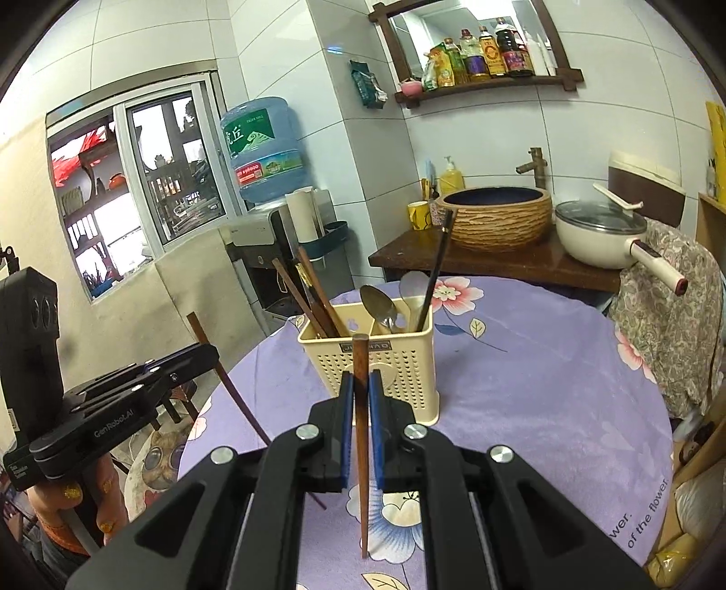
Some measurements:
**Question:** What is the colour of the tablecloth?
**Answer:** Purple

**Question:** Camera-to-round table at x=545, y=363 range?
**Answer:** 0.339 m

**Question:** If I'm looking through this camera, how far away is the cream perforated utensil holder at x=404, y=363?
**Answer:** 0.275 m

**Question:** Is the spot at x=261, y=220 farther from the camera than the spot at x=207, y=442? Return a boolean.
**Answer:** True

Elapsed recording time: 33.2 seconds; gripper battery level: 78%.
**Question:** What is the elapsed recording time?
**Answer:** The elapsed recording time is 33.2 seconds.

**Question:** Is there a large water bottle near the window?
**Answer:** Yes, a large water bottle stands near the window.

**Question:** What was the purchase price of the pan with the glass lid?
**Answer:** The photo cannot tell

